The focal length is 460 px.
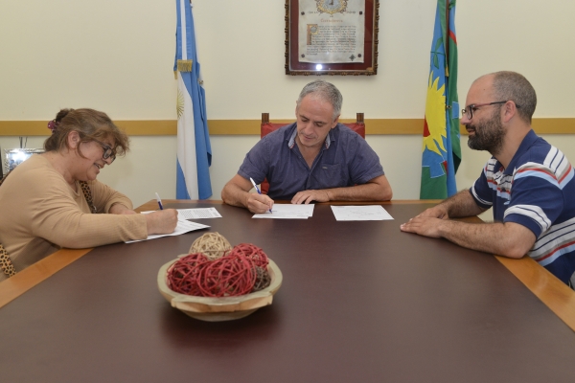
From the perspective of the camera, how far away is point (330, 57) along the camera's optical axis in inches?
135

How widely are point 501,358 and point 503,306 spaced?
0.81 feet

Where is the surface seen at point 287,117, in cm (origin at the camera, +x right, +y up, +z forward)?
(0, 57, 353)

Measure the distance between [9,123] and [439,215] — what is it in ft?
10.9

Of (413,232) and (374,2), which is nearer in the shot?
(413,232)

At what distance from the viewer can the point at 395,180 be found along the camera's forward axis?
3641 millimetres

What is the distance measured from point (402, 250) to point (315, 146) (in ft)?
3.80

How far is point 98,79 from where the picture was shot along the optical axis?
11.6 feet

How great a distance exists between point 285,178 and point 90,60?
6.60 ft

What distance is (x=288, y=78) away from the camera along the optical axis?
348cm

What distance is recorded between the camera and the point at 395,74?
346 centimetres

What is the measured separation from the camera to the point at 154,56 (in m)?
3.48

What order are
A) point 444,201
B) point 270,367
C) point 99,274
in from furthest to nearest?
point 444,201 → point 99,274 → point 270,367

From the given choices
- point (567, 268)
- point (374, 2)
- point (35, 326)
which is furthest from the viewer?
point (374, 2)

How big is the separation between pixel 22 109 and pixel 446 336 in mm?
3717

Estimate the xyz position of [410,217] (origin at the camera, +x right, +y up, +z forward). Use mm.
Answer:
(506, -108, 1896)

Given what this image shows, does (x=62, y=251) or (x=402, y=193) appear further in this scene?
(x=402, y=193)

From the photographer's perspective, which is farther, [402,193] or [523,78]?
[402,193]

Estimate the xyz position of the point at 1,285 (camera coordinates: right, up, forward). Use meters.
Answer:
(-0.73, -0.24, 1.17)

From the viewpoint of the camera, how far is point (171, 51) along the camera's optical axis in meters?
3.47

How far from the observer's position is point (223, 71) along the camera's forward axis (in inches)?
137

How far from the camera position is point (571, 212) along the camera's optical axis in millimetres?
1561

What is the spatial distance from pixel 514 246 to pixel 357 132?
5.18ft
